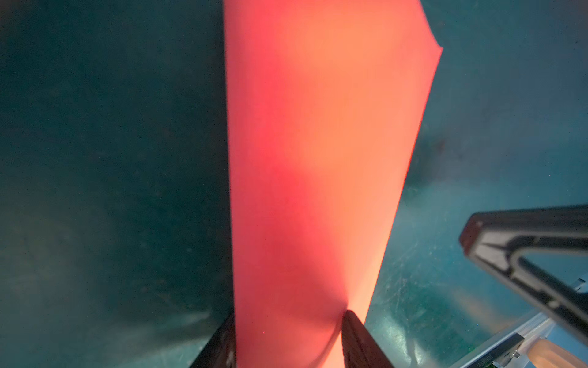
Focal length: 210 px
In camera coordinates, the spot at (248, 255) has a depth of 8.2 cm.
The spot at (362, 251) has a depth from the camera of 10.3 cm.
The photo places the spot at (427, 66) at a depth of 8.5 cm.
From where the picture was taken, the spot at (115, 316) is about 7.5 cm away.
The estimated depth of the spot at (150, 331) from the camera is 8.2 cm.
